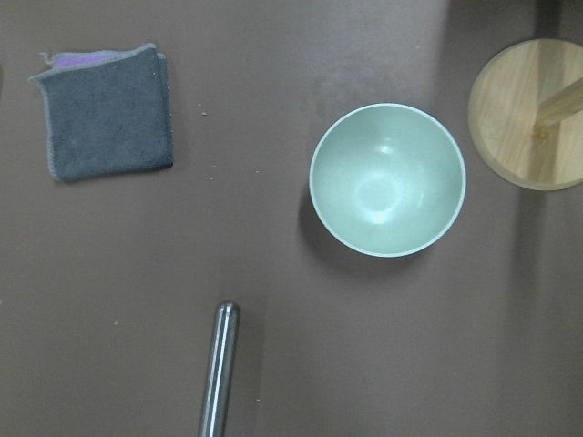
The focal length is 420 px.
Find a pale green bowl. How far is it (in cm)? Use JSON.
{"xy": [387, 170], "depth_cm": 40.8}
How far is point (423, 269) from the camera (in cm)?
41.0
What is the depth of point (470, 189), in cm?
41.4
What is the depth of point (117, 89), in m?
0.424
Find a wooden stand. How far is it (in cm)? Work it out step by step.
Location: (525, 118)
Endpoints: (525, 42), (525, 187)
Size in pixels = 187 − 42 = 145 px
True size ≈ 14.3 cm
Distance = focal length × true size ÷ size in pixels = 420 × 14.3 ÷ 145 = 41.4 cm
